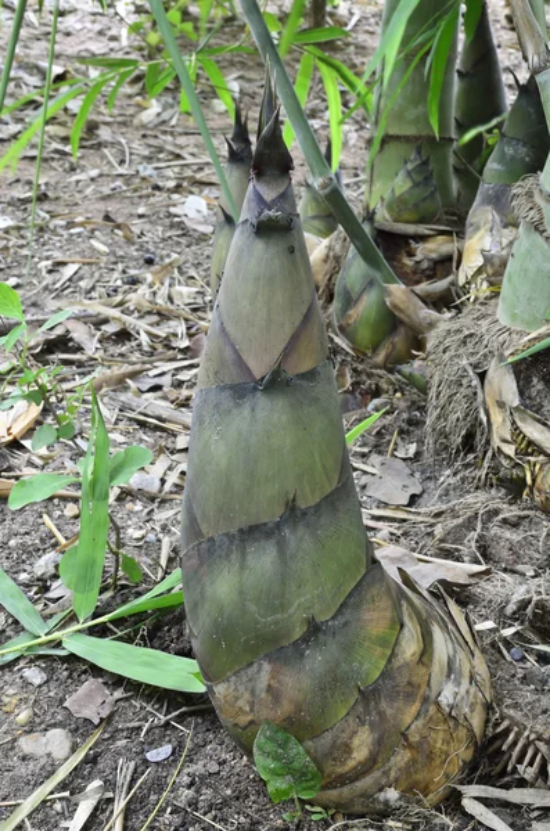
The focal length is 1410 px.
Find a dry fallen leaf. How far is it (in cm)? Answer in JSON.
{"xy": [430, 568], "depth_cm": 80.7}
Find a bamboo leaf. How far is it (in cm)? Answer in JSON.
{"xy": [92, 515], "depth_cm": 74.2}
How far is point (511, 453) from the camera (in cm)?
88.2
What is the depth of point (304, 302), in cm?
57.8
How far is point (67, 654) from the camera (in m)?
0.751
